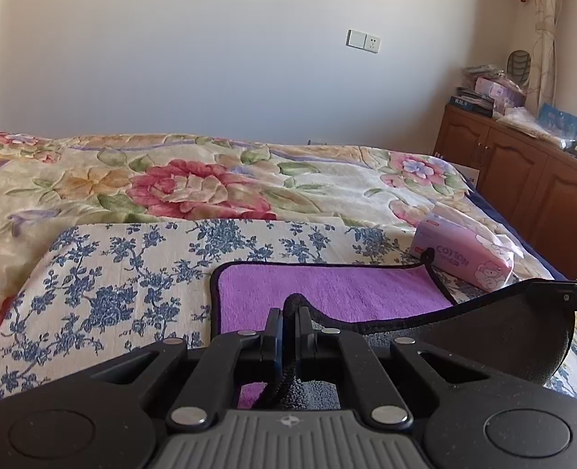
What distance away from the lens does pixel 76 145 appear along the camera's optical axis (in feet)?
2.275

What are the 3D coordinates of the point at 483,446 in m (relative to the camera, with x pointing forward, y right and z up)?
(0.045, 0.036, -0.039)

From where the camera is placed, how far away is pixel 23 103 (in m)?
1.207

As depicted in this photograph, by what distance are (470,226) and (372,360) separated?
41.3cm

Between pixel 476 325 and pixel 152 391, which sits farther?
pixel 476 325

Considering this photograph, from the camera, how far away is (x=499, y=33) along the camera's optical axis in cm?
150.6

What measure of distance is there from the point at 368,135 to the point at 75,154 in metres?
1.451

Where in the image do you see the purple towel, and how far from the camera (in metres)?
[333,288], 0.379 metres

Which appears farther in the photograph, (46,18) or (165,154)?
(46,18)

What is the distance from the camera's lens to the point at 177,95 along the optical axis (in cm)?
142.0

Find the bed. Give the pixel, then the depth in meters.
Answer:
[59, 181], 0.542 meters

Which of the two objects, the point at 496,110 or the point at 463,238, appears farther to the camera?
the point at 496,110

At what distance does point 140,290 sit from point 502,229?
2.548 feet

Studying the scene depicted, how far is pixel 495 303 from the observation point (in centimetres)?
21.7

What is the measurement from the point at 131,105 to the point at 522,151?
1.790 metres

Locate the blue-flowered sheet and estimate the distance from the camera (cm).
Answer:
(115, 286), 31.9 cm

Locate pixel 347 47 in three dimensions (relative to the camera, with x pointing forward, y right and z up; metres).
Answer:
(1.461, 0.286, 0.916)

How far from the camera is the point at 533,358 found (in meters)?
0.178

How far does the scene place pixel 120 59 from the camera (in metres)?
1.263

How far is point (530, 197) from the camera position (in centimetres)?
117.1
